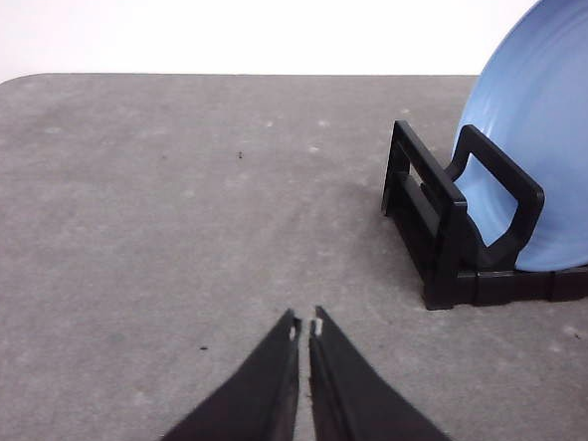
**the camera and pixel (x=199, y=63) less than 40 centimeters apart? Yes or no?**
No.

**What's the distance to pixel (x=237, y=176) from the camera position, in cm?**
42.1 centimeters.

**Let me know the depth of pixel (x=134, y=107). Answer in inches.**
22.2 inches.

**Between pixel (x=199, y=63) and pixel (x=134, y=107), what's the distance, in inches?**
6.2 inches.

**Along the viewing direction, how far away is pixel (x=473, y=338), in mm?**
263 millimeters.

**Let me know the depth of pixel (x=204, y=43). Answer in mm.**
663 millimeters.

